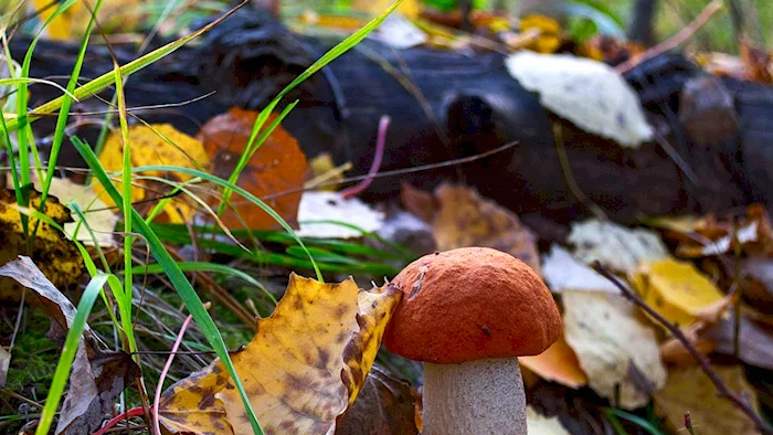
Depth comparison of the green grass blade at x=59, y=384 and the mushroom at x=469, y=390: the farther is the mushroom.
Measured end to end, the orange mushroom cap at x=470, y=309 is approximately 5.3 cm.
